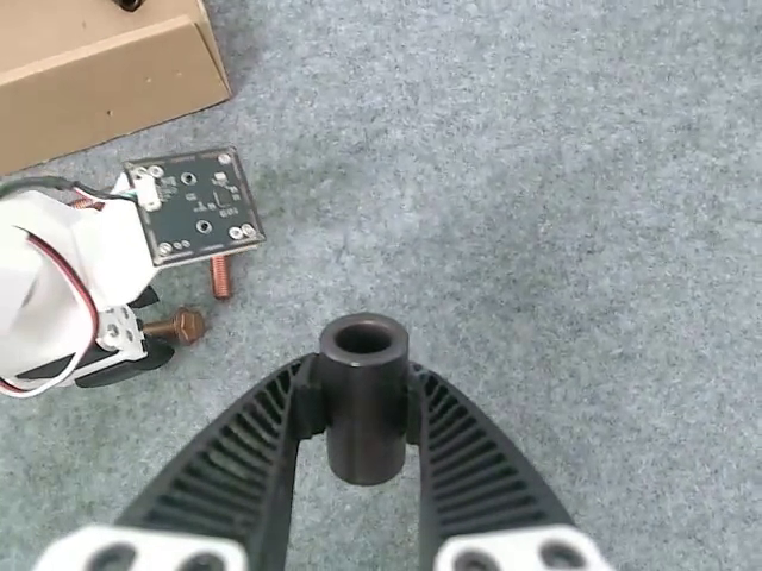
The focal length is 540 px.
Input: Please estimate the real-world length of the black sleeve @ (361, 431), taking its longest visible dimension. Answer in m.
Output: 0.043 metres
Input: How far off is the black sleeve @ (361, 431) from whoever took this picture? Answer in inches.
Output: 4.9 inches
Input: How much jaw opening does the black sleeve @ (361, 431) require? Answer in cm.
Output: 1.9 centimetres
